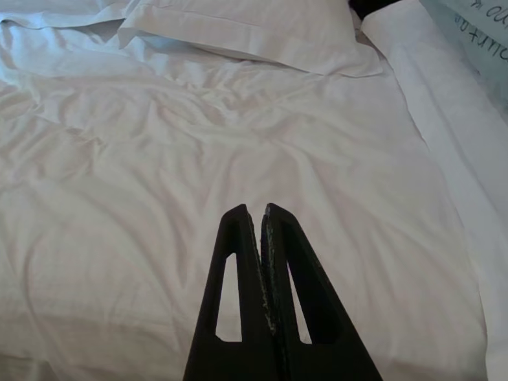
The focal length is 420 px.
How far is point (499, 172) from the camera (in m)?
0.45
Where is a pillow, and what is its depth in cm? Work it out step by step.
Position in the image: (293, 33)
Endpoints: (125, 20), (355, 38)
Size in the image = √((355 - 125)² + (38 - 20)²) = 231 px
Actual size ≈ 42.4 cm
Distance from the camera = focal length × actual size / size in the image = 420 × 42.4 / 231 = 77.1 cm
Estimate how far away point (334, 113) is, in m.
0.65
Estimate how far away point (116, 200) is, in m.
0.48
